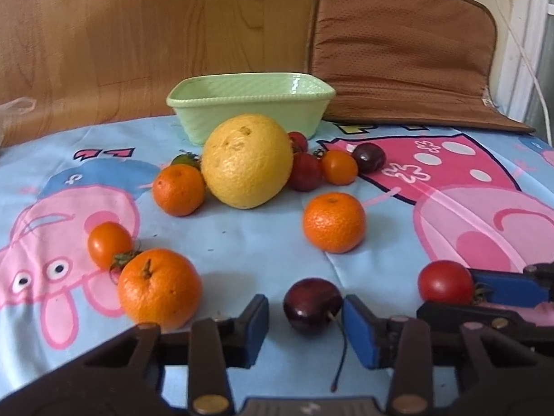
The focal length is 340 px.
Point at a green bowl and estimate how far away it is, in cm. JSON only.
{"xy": [292, 98], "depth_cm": 30.4}
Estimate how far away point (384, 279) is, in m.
0.190
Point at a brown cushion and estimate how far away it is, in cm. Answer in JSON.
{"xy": [403, 50], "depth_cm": 49.9}
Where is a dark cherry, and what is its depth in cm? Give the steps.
Pixel: (370, 158)
Edges: (363, 142), (375, 170)
Size in the image = sqrt((375 - 363)^2 + (170 - 142)^2) = 30 px
Real size ≈ 2.7 cm
Depth = focal length * real size / size in the image = 340 * 2.7 / 30 = 30.6 cm
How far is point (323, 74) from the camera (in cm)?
49.7
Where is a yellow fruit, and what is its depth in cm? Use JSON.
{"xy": [247, 155], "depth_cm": 20.7}
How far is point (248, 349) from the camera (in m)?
0.105
